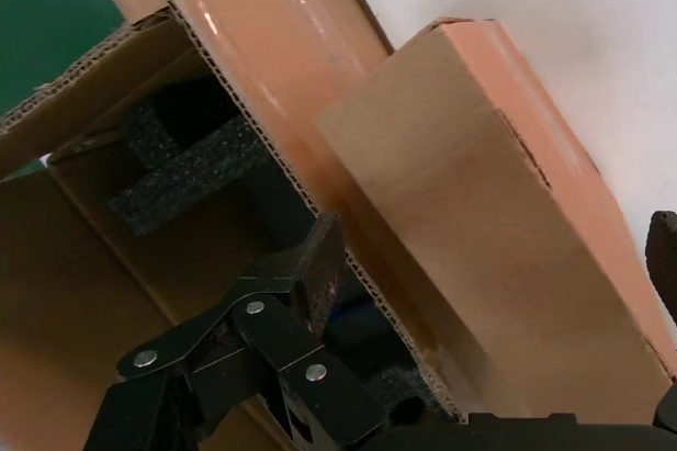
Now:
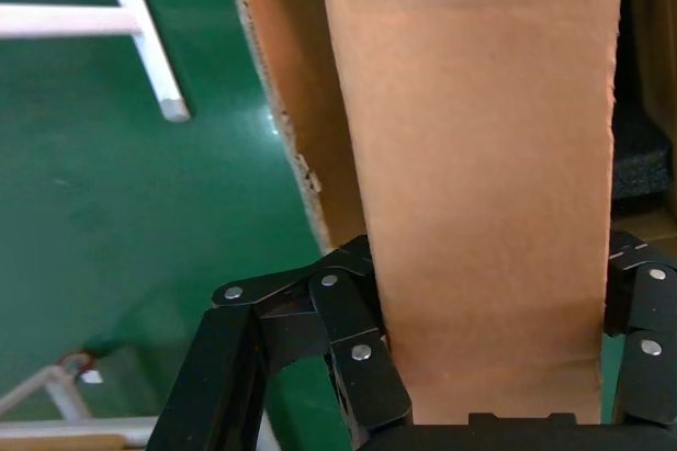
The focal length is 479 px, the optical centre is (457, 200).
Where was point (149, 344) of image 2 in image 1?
out of view
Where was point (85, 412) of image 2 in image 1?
out of view
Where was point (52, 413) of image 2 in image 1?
out of view
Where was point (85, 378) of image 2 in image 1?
out of view
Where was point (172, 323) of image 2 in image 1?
out of view
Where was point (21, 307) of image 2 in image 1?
out of view
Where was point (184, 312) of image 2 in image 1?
out of view
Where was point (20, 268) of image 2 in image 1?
out of view
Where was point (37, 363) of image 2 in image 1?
out of view
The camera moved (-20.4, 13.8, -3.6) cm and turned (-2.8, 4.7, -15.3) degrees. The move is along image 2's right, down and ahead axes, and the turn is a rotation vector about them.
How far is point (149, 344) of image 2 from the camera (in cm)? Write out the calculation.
Same point in image 1: out of view, so can't triangulate
Depth by eye ≈ 125.2 cm
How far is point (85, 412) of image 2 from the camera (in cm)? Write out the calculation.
Same point in image 1: out of view, so can't triangulate
Depth by eye ≈ 131.4 cm
